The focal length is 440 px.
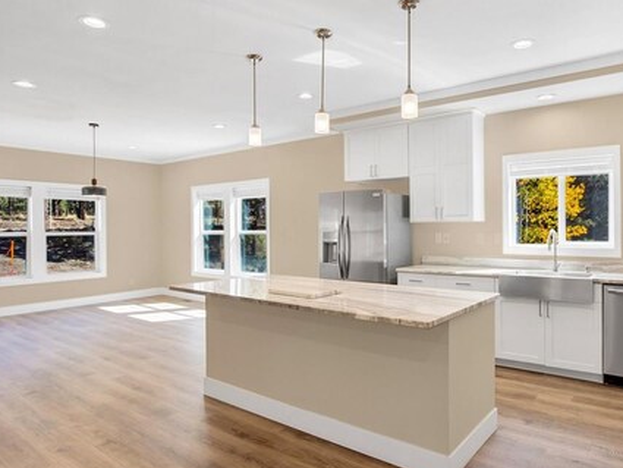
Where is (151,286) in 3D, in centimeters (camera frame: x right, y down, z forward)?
(-302, 102, 896)

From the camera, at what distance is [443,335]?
2.26 meters

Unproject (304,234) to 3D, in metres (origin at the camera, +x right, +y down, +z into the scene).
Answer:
(-0.08, 0.00, 6.46)

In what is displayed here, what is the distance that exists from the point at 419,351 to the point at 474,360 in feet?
1.39

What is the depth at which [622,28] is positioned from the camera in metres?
2.74

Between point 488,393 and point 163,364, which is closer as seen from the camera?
point 488,393

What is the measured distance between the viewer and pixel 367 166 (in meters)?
5.17

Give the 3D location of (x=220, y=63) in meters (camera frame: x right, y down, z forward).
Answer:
(-0.72, -1.38, 3.70)

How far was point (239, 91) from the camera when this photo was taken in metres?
4.45

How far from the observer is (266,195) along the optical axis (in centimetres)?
705

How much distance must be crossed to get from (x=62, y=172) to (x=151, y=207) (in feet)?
5.31

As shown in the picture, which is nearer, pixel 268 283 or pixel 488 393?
pixel 488 393

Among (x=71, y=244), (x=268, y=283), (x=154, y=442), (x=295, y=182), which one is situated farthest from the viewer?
(x=71, y=244)

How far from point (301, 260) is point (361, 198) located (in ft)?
6.43

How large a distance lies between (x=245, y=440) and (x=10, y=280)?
6159mm

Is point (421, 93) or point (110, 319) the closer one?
point (421, 93)

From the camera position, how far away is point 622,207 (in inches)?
148

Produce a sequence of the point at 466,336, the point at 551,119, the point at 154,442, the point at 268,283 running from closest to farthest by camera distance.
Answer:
the point at 466,336 → the point at 154,442 → the point at 268,283 → the point at 551,119

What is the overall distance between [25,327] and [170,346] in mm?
2546

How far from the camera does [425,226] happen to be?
5.03 metres

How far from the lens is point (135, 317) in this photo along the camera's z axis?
692 cm

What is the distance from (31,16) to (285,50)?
5.22ft

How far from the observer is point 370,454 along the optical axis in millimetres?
2563
